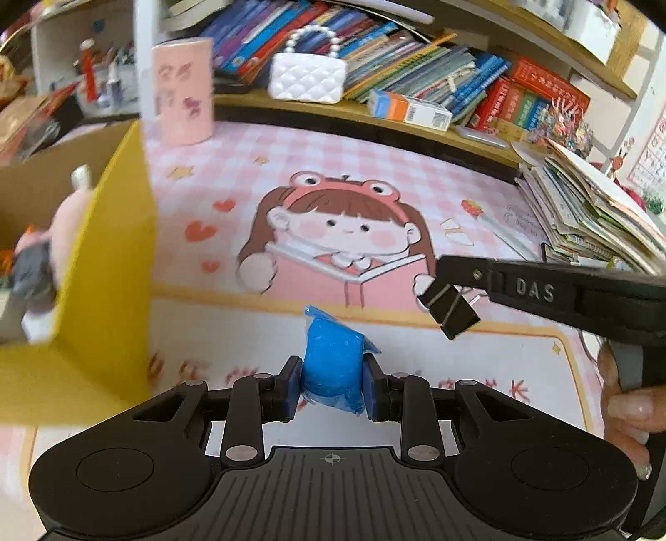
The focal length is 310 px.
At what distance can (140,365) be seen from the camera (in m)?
0.176

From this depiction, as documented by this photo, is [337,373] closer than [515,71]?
Yes

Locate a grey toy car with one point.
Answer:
(31,275)

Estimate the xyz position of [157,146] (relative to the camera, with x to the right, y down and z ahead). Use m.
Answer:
(-0.270, -0.215, 0.383)

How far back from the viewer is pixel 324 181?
378mm

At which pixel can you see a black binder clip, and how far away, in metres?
[447, 307], 0.196 metres

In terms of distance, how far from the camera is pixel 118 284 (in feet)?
0.505

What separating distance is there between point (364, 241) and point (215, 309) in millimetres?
162

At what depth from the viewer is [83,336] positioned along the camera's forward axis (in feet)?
0.334

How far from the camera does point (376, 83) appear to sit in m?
0.474

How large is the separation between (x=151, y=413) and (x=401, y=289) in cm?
24.3

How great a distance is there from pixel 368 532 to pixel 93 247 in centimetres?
16.3

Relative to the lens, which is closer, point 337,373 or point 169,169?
point 337,373

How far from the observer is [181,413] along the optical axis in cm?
7.3

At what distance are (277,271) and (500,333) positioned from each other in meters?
0.221

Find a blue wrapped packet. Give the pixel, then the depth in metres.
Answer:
(333, 366), 0.136 metres

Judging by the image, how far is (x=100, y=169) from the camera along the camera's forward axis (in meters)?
0.209

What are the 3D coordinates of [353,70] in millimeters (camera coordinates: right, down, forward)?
(34, -386, 457)

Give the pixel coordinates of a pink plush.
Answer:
[69, 221]

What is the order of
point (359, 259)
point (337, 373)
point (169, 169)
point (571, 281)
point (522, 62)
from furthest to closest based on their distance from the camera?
point (522, 62) → point (169, 169) → point (359, 259) → point (337, 373) → point (571, 281)

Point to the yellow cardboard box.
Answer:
(108, 265)

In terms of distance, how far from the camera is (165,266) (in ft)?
0.828
